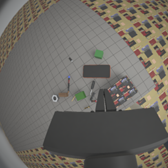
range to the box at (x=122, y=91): 35 centimetres
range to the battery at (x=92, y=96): 43 centimetres
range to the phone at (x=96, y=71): 43 centimetres
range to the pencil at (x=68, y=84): 47 centimetres
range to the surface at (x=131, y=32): 94 centimetres
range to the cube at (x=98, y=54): 40 centimetres
